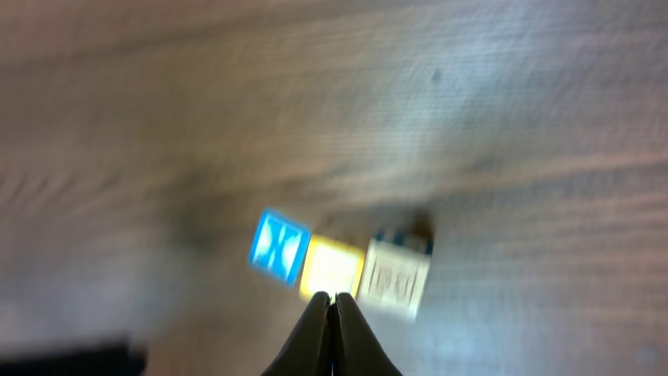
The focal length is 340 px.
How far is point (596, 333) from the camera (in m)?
0.162
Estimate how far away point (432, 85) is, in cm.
17.0
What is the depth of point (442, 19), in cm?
16.5
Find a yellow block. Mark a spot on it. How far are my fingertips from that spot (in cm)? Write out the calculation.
Where the fingertips would meet: pixel (330, 311), depth ≈ 9.5 cm
Yellow block: pixel (335, 260), depth ≈ 16.9 cm
Forward = object depth - fingertip depth = 16.9 - 9.5 = 7.4 cm
Right of the fingertips ≈ 0.2 cm
Down from the fingertips ≈ 0.2 cm
Straight-line distance = √(forward² + right² + down²) = √(7.4² + 0.2² + 0.2²) = 7.4 cm
